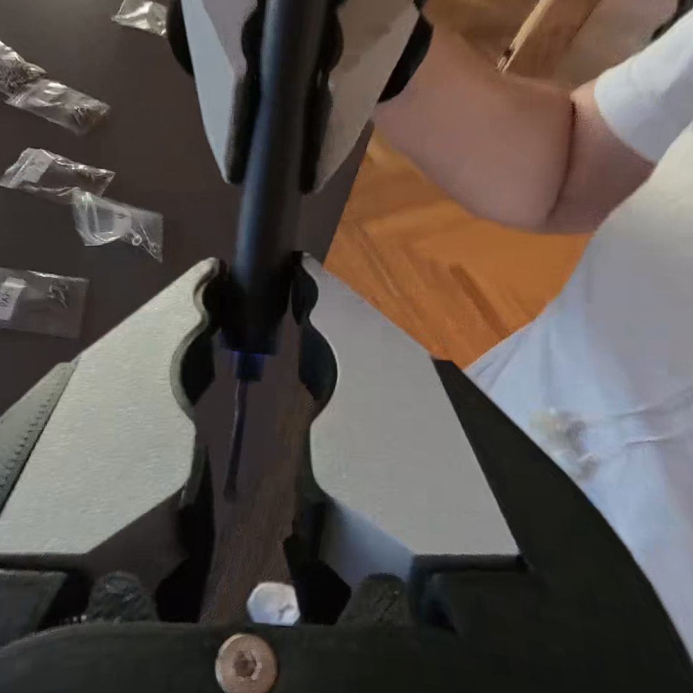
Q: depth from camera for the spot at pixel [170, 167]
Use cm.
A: ~34.6 centimetres
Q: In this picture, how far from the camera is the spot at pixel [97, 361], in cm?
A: ~8.9 centimetres
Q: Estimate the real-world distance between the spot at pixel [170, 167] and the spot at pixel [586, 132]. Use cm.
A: ~28.6 centimetres
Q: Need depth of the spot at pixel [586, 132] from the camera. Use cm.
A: ~37.0 centimetres
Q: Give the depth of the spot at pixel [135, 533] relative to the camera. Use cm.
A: ~6.5 centimetres
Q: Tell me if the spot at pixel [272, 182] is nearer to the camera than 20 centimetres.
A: yes
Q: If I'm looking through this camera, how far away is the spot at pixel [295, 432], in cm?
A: ~28.5 centimetres
